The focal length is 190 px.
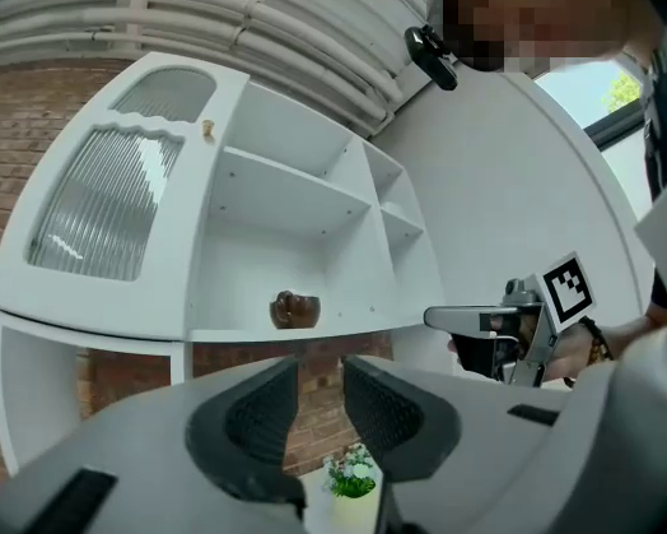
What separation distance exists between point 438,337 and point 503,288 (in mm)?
394

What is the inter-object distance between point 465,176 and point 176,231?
1167 mm

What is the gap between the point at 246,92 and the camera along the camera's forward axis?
1.326 feet

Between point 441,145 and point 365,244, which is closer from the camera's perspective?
point 365,244

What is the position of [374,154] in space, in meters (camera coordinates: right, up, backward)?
(0.166, 0.440, -0.685)

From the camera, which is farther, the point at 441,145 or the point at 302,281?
the point at 441,145

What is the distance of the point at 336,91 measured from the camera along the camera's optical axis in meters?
0.899

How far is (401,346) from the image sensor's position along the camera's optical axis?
70.4 cm

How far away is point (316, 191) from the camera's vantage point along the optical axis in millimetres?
433

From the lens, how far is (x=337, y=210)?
0.516 meters

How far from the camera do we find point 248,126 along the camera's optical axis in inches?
20.06

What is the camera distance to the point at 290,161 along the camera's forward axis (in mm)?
678

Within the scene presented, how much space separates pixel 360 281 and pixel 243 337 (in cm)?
34.3

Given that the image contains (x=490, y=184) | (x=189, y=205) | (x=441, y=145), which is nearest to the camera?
(x=189, y=205)

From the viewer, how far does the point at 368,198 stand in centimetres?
51.7

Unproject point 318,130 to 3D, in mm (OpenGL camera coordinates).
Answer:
(-47, 469, -575)

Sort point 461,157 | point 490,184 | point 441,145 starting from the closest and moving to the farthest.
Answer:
point 490,184, point 461,157, point 441,145

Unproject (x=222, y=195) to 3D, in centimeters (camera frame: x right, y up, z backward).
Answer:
(-26.0, 16.8, -39.3)

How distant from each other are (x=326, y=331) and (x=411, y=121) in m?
1.517

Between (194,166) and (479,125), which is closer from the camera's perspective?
(194,166)

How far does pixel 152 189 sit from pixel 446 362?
0.845 meters

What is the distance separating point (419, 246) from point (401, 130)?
106.9 cm

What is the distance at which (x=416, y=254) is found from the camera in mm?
692
